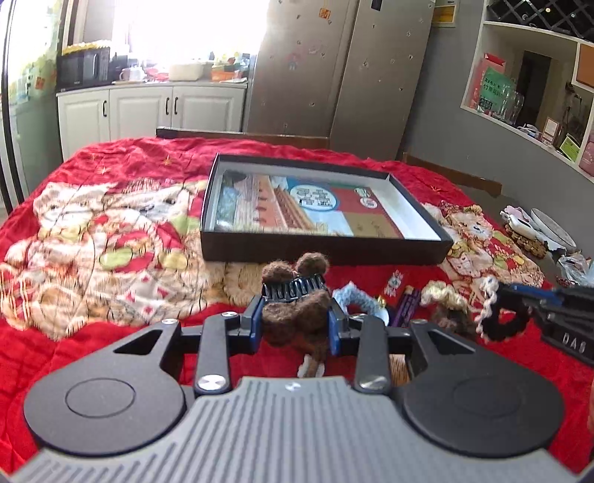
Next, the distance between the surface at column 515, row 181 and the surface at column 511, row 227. ~20.4 inches.
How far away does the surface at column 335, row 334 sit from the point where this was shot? ~3.9 inches.
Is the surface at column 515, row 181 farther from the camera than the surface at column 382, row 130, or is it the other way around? The surface at column 382, row 130.
